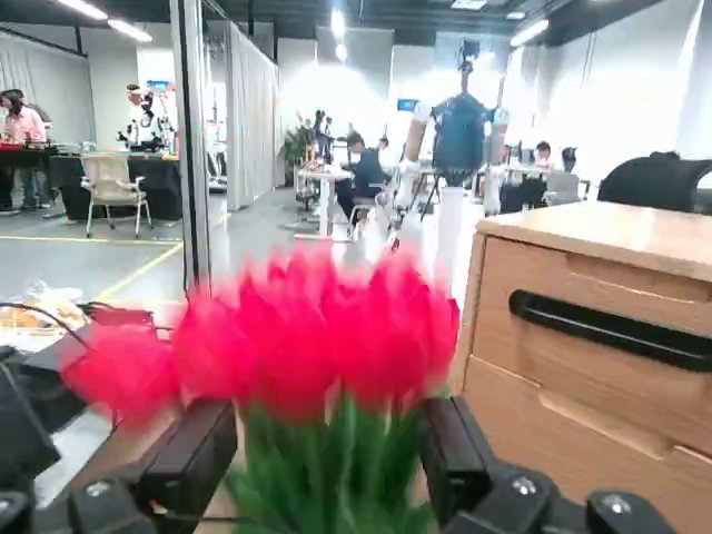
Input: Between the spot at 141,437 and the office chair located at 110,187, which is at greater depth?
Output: the office chair located at 110,187
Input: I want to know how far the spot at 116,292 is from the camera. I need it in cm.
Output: The depth is 314.3 centimeters.
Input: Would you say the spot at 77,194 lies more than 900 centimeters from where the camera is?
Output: no
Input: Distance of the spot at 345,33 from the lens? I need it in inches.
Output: I'd say 227.5 inches.
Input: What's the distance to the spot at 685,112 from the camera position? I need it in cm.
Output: I'd say 435.9 centimeters.
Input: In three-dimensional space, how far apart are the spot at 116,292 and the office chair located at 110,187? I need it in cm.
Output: 191.6 centimeters
